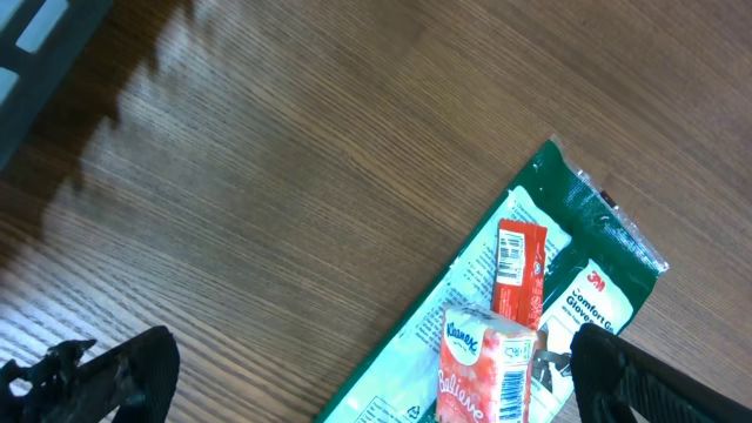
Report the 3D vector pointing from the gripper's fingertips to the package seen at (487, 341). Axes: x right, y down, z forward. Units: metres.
[0.055, 0.030, 0.094]

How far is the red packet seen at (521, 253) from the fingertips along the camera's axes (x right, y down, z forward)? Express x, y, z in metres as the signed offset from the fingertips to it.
[0.088, -0.009, 0.135]

